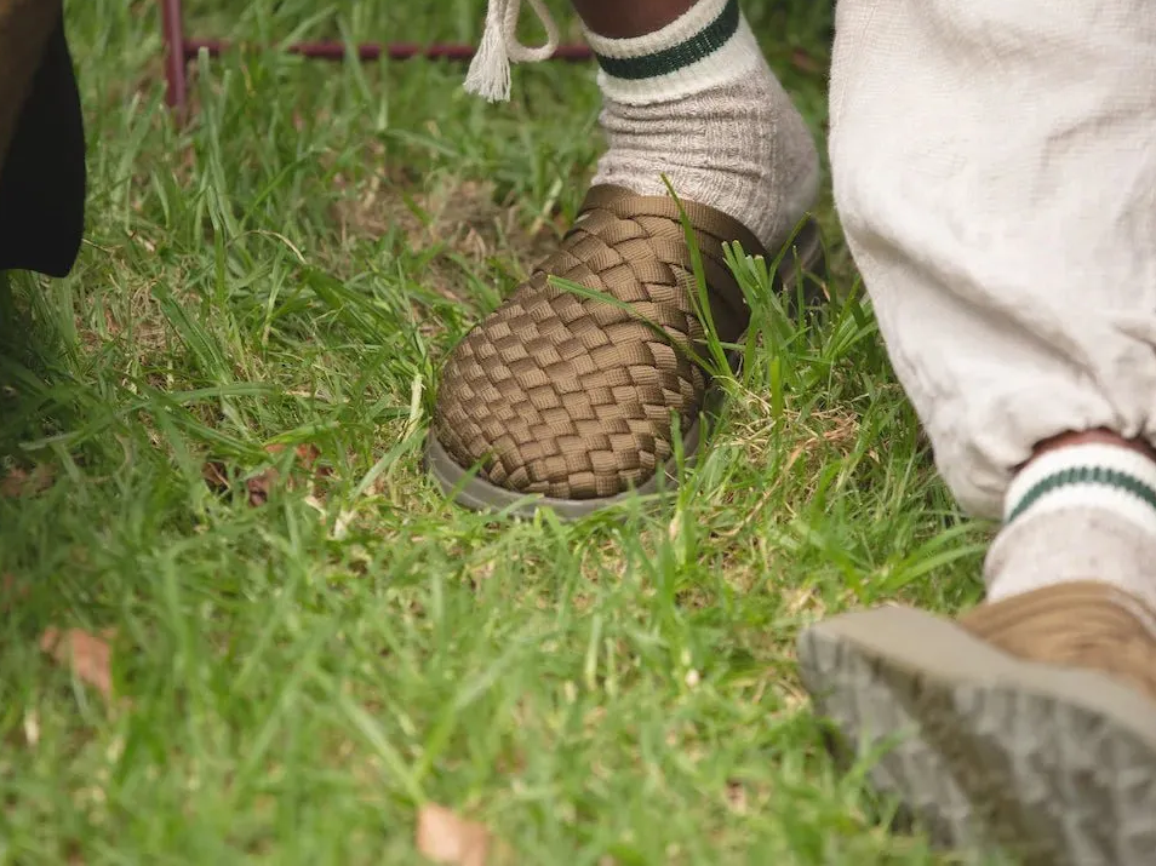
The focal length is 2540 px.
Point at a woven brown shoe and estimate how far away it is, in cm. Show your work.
Pixel: (595, 359)
Edges: (458, 502), (732, 219)
Size in the image = sqrt((732 - 458)**2 + (502 - 219)**2) = 394 px
Real size ~ 20.5 cm
Depth = focal length * real size / size in the image = 2540 * 20.5 / 394 = 132.2 cm
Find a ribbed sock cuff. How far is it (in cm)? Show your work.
Pixel: (680, 50)
Edges: (600, 86), (747, 22)
Size in the image = sqrt((747 - 600)**2 + (86 - 22)**2) = 160 px
Real size ~ 8.6 cm
Depth = focal length * real size / size in the image = 2540 * 8.6 / 160 = 136.5 cm
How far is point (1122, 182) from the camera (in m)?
1.158
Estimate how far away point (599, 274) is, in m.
1.350
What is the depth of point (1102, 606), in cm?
106.1
